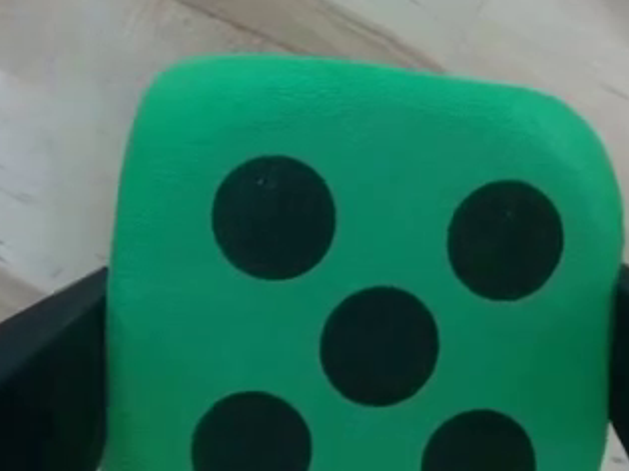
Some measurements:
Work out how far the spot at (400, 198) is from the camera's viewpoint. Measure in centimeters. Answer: 9.1 cm
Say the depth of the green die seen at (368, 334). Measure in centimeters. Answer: 9.3 cm
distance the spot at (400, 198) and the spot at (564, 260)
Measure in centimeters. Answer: 2.5 cm
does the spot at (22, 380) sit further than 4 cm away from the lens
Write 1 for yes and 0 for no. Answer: 1
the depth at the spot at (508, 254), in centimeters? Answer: 9.3 cm
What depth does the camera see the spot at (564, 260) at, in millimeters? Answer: 94 mm
